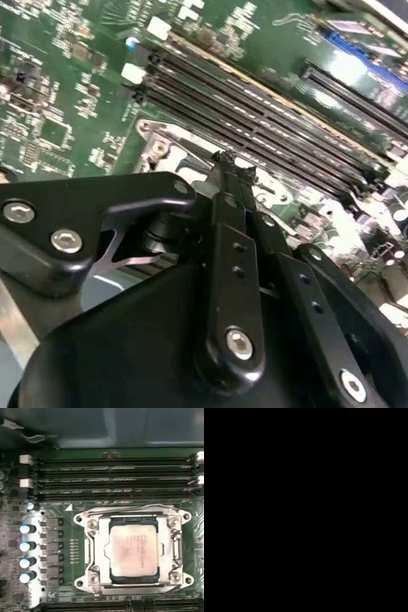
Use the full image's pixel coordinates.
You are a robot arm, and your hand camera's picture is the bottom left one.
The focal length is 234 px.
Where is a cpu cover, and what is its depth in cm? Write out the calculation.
Location: (96, 545)
Endpoints: (85, 551), (182, 548)
Apparent size = sqrt((182 - 85)^2 + (551 - 548)^2) = 97 px
Actual size ≈ 8.2 cm
Depth = focal length * actual size / apparent size = 234 * 8.2 / 97 = 19.8 cm
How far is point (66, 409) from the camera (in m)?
0.152
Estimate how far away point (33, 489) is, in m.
0.195
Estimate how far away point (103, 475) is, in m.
0.204
